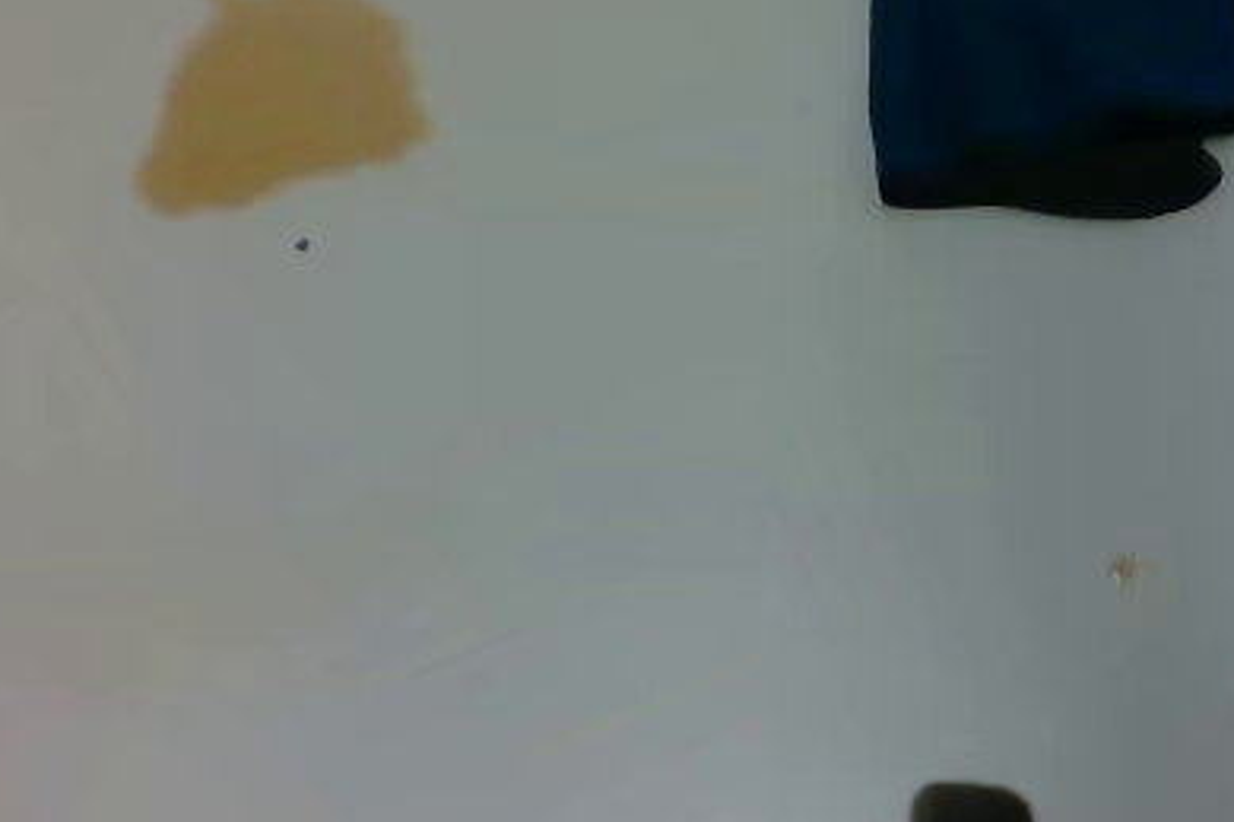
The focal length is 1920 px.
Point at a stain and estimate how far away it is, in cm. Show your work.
Location: (293, 90)
Opposite edges: (173, 83), (427, 136)
Size in the image = √((427 − 173)² + (136 − 83)²) = 259 px
True size ≈ 8.6 cm
Distance = focal length × true size ÷ size in the image = 1920 × 8.6 ÷ 259 = 63.8 cm
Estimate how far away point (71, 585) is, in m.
0.56
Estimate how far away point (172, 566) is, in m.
0.56
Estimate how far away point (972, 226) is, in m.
0.57
